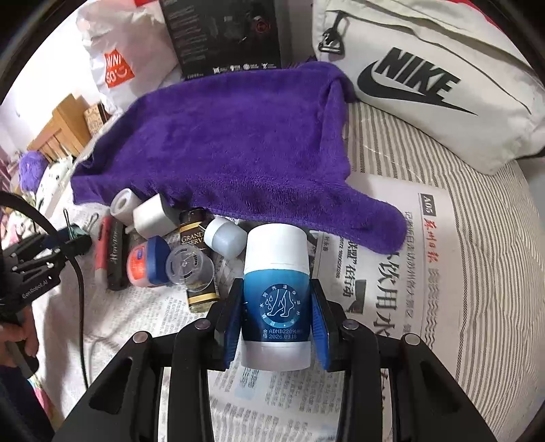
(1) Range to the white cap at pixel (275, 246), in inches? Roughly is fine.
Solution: The camera is 4 inches from the white cap at pixel (275, 246).
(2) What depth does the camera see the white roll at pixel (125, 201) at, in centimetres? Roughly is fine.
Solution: The camera is 15 centimetres from the white roll at pixel (125, 201).
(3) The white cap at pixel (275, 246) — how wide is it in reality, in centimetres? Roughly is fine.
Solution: Maybe 3 centimetres.
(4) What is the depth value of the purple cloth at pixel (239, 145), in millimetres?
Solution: 193 millimetres.
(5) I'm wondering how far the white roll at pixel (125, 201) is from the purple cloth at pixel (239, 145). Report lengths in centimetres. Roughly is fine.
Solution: Estimated: 12 centimetres.
